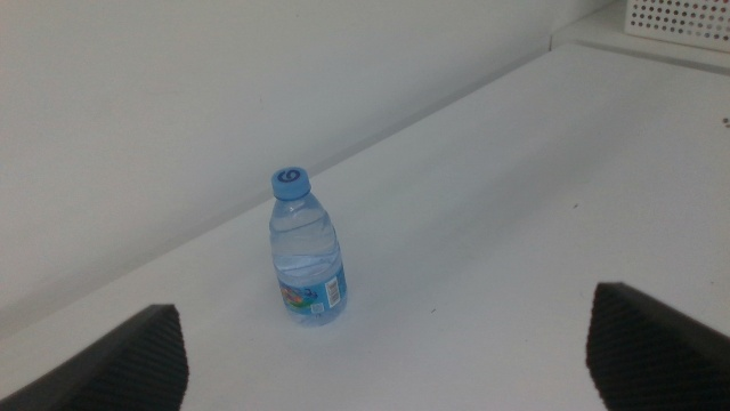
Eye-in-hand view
Input: how far in front of the tool tip is the bottle, along the approach
Options: 31 cm | 68 cm
Output: 31 cm
Input: Left or right of the gripper: the bottle?
Options: right | left
Output: left
